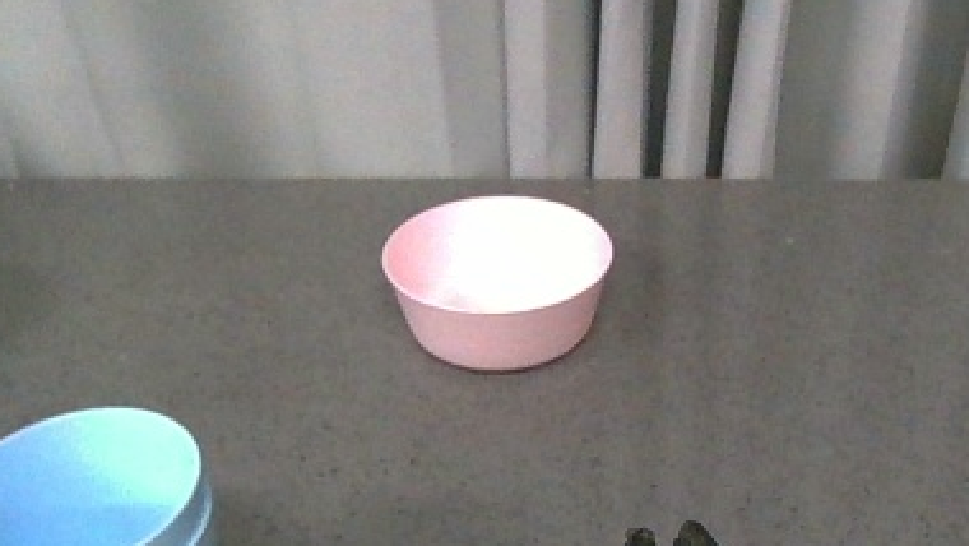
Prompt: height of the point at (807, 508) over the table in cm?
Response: 0.0 centimetres.

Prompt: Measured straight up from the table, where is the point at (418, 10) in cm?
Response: 11.7 centimetres.

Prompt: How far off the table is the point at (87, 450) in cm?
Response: 8.2 centimetres.

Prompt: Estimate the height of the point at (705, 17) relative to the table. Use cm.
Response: 11.4 centimetres.

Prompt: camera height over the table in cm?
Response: 30.7 centimetres.

